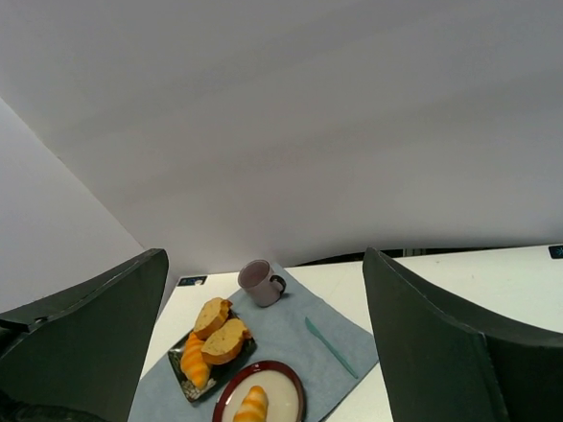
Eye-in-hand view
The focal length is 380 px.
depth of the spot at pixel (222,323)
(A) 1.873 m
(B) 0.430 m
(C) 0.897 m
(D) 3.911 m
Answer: (C) 0.897 m
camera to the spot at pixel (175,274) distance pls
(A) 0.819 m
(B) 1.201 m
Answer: (B) 1.201 m
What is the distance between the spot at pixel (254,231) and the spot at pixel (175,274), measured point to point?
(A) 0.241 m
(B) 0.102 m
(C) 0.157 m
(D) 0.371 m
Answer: (D) 0.371 m
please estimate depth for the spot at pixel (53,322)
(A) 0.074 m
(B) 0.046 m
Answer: (A) 0.074 m
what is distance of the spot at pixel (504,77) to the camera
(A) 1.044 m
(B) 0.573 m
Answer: (B) 0.573 m
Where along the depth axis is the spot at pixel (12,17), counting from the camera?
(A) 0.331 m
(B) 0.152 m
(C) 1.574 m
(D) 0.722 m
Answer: (D) 0.722 m
